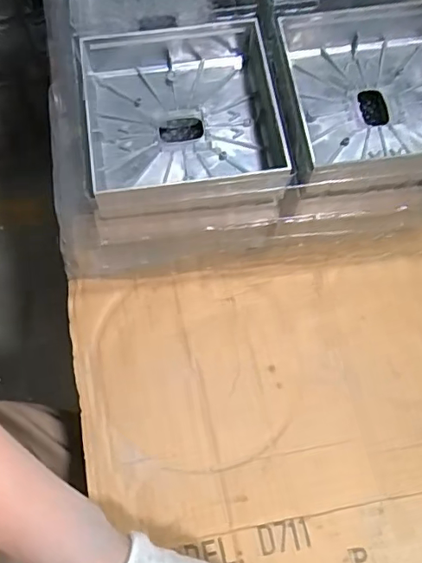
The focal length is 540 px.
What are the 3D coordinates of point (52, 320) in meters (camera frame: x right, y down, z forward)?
(-0.366, 0.092, 1.237)

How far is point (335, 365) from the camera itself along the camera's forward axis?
43.6cm

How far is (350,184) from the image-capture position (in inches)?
15.95

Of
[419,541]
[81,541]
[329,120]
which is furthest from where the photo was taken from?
[329,120]

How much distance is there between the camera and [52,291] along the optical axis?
48.77 inches

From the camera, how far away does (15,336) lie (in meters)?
1.236

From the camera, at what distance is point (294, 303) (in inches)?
18.00

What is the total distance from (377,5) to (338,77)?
0.060m

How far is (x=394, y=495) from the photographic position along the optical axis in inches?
15.70

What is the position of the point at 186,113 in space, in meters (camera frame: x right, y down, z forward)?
(-0.020, -0.129, 0.433)

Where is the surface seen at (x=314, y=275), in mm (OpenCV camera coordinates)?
(88, -5, 471)

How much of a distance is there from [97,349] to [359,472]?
0.222 meters

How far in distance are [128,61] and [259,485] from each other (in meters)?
0.344

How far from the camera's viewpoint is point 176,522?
15.04 inches

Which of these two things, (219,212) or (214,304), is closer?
(219,212)

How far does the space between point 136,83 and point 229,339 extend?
21.8 cm

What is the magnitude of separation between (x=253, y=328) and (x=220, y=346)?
32 millimetres

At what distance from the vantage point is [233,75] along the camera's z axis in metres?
0.452

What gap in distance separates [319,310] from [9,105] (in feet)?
2.939

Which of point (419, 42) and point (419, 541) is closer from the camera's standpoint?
point (419, 541)

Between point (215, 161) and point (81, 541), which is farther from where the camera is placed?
point (215, 161)

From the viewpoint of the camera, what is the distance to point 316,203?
0.412 meters

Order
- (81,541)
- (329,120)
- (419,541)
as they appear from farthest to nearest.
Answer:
(329,120) > (419,541) > (81,541)
